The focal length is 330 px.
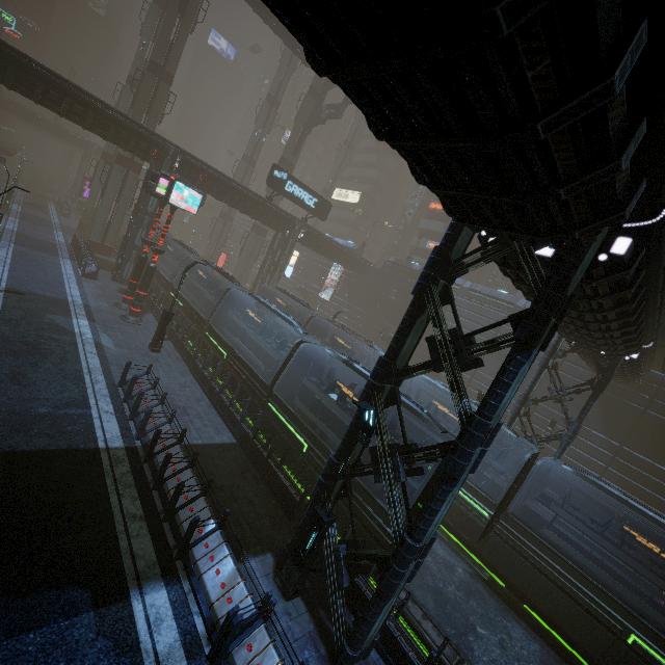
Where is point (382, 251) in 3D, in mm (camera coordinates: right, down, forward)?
(9203, -14705, 60719)

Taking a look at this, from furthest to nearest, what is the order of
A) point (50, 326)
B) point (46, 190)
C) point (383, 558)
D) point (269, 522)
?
point (46, 190), point (50, 326), point (269, 522), point (383, 558)

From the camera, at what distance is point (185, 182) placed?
20172 millimetres

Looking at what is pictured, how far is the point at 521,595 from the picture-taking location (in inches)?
553

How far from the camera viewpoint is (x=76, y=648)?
6.00 m

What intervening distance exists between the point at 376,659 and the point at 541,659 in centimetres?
827

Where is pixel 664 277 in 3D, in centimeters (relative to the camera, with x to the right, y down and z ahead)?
(984, -162, 985)

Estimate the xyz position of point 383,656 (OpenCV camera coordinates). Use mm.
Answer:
(1274, 8016, 8234)

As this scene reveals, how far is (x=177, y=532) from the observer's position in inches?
347

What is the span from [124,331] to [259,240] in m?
27.9

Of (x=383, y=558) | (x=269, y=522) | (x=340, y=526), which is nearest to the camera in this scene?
(x=383, y=558)

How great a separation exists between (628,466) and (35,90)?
47392 millimetres

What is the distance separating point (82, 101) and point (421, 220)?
43523 mm

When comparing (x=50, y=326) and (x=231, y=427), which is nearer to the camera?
(x=231, y=427)

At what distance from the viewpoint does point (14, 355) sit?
12984 mm

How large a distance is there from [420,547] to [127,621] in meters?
6.13

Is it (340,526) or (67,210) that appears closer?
(340,526)

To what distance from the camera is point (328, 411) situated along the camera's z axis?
16.4 metres

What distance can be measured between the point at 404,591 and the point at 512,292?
42.0m

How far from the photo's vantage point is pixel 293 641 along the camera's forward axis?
7730mm

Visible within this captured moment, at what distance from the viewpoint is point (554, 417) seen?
1104 inches

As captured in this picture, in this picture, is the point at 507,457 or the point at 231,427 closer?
the point at 231,427

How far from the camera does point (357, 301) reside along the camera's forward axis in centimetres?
4575
